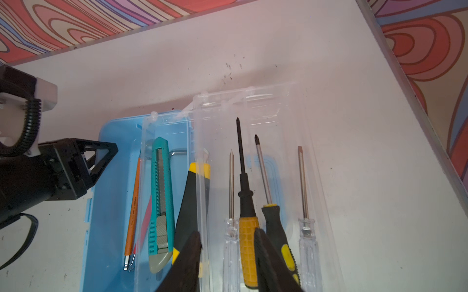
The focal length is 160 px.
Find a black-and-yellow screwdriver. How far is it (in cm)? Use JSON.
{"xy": [278, 238], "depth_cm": 15.4}
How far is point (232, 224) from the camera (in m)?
0.168
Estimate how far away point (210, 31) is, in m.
0.393
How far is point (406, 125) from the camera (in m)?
0.285
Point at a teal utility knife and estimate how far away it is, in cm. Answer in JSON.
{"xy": [161, 221], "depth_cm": 20.5}
